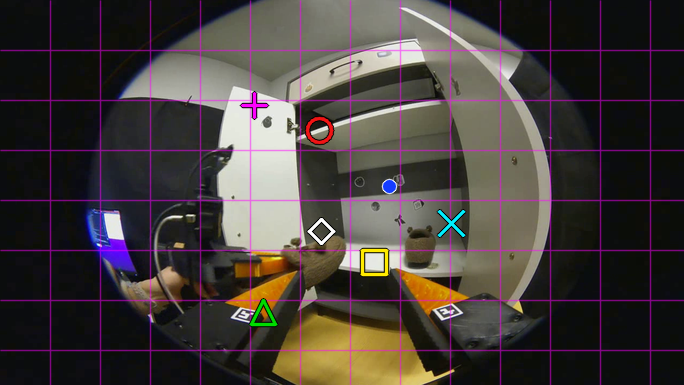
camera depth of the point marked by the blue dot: 663 millimeters
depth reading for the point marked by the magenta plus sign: 389 millimeters
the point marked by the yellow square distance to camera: 449 millimeters
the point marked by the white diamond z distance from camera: 621 millimeters
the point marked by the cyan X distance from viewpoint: 535 millimeters
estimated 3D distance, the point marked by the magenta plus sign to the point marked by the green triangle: 531 millimeters
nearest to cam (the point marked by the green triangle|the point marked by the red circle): the point marked by the green triangle
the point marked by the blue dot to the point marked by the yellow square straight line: 349 millimeters
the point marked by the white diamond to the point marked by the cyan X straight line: 500 millimeters
